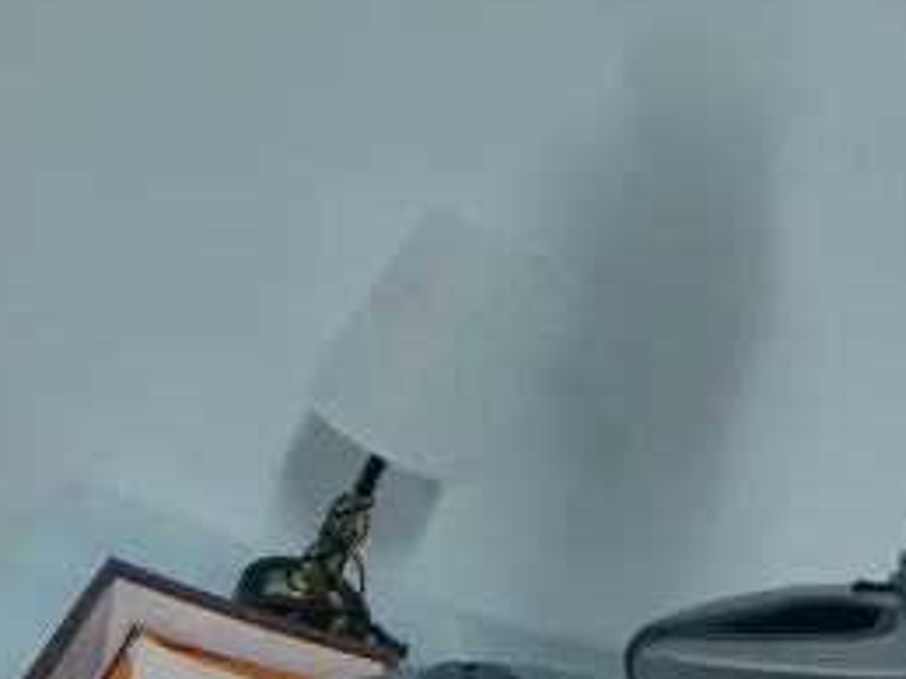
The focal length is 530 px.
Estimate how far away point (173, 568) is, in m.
0.44
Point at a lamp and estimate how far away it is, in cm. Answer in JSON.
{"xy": [432, 365], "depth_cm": 35.6}
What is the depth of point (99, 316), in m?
0.44
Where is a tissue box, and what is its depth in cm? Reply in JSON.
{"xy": [127, 607], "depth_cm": 28.2}
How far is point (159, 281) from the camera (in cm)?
44.3
